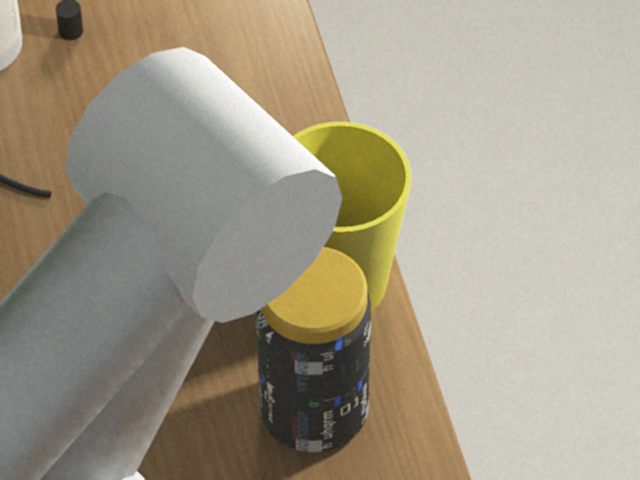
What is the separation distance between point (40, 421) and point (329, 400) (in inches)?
13.43

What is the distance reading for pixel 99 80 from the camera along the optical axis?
5.690 feet

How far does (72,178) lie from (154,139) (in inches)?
2.37

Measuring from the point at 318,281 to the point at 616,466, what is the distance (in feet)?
3.067

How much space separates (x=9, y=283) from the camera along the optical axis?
5.342 feet

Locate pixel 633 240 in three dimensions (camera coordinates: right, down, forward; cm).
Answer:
(31.4, 0.1, 249.9)

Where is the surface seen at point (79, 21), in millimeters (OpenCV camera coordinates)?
(-168, -153, 1747)

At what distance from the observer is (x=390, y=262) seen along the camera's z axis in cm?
158.6

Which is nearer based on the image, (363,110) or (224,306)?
(224,306)

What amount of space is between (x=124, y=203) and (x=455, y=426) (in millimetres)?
1210

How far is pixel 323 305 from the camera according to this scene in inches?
57.27

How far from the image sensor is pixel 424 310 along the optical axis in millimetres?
2447

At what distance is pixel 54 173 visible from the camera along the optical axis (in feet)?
5.525

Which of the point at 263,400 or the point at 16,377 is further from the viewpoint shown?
the point at 263,400

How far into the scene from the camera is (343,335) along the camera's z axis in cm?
145.7

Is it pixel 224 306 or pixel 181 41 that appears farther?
pixel 181 41

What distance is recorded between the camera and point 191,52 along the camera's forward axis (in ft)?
4.031
